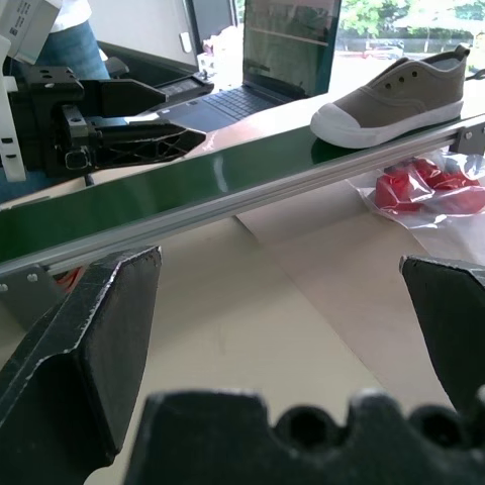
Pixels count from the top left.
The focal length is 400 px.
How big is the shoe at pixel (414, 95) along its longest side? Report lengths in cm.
15.2 cm

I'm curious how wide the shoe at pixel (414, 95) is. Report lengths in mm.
60 mm

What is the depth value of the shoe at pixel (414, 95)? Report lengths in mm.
368 mm

